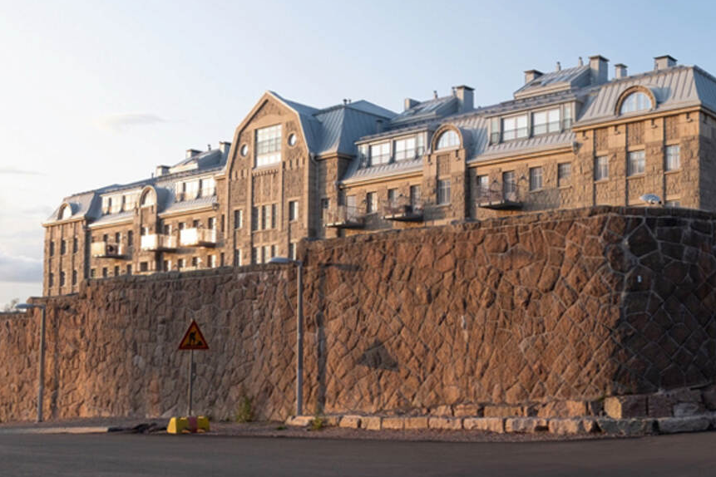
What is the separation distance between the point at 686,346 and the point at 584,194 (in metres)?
36.7

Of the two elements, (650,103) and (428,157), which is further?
(428,157)

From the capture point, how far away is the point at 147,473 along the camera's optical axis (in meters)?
13.0

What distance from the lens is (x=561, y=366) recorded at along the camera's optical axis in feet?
55.0

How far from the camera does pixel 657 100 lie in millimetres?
49645

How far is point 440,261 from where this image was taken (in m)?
19.0

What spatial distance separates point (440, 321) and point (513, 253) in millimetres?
2091

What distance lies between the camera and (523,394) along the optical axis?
17.3 meters

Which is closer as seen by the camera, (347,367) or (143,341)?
(347,367)

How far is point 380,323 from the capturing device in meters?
19.9

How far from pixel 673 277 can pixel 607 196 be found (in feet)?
116

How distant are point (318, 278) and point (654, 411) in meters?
8.44

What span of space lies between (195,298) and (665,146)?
3232 centimetres

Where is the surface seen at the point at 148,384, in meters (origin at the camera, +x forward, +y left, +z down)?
(26.11, 5.55, 3.87)

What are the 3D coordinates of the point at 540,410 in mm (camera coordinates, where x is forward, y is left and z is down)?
(16736, -3186, 3005)

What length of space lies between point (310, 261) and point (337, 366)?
8.23ft

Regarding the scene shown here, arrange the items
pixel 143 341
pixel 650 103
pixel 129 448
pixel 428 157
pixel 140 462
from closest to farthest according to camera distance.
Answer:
pixel 140 462
pixel 129 448
pixel 143 341
pixel 650 103
pixel 428 157

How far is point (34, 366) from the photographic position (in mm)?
31274

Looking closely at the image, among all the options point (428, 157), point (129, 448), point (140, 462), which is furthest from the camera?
point (428, 157)

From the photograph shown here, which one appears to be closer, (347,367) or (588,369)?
(588,369)

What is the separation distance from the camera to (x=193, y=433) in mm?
20669

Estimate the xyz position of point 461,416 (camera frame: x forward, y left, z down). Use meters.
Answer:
(17.66, -1.90, 3.26)

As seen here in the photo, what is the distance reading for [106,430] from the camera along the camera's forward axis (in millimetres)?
22641
